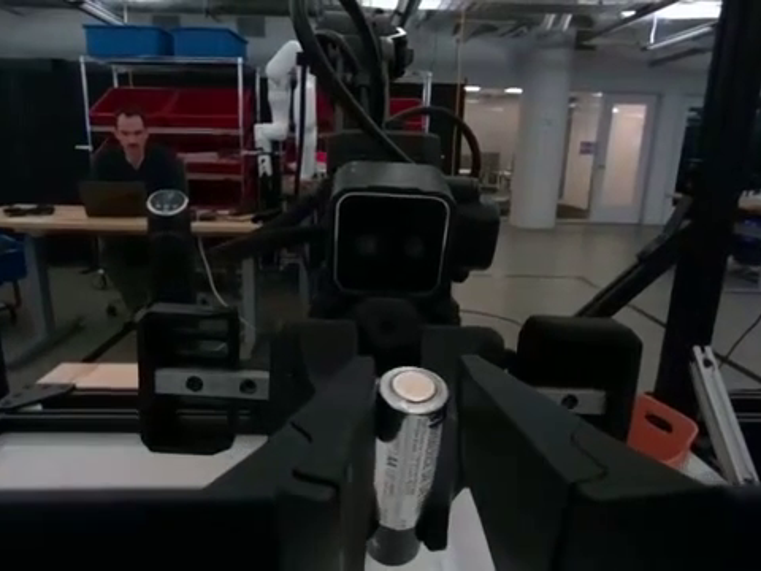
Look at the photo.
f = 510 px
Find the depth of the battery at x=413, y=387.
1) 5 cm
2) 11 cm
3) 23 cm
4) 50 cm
2
